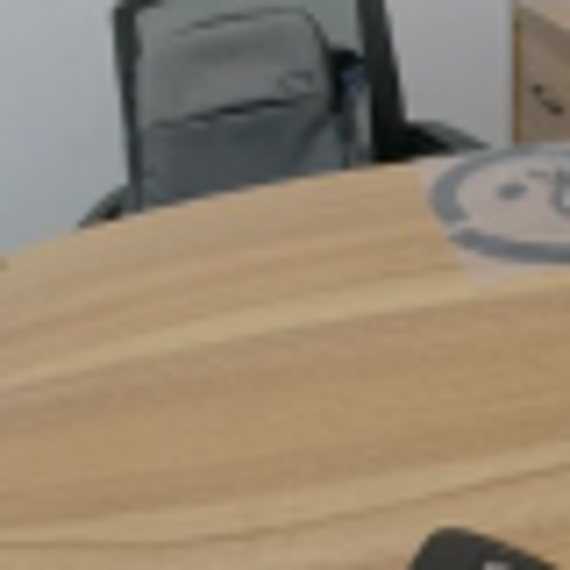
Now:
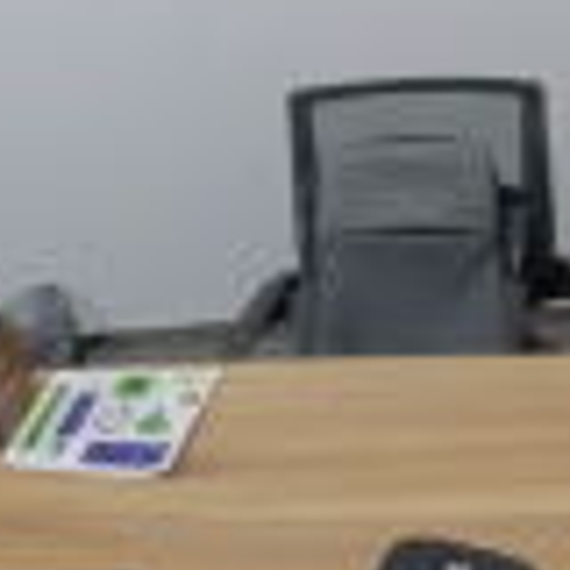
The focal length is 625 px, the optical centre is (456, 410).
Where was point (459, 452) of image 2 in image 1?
[226, 276]
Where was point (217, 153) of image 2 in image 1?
[74, 101]
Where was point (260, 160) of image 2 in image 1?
[116, 100]
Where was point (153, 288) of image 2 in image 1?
hidden
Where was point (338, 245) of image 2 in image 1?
[161, 138]
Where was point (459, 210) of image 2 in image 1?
[286, 79]
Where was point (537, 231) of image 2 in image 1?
[385, 100]
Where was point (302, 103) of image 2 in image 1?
[125, 14]
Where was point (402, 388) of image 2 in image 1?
[176, 229]
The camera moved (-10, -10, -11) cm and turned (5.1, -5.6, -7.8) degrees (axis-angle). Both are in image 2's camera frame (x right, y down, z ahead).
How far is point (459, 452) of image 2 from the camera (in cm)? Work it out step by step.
Match in image 1: (226, 276)
Lens distortion: too large to triangulate
Estimated depth ≈ 49.7 cm
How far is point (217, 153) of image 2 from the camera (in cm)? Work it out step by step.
Match in image 1: (74, 101)
Lens distortion: too large to triangulate
Estimated depth ≈ 148.5 cm
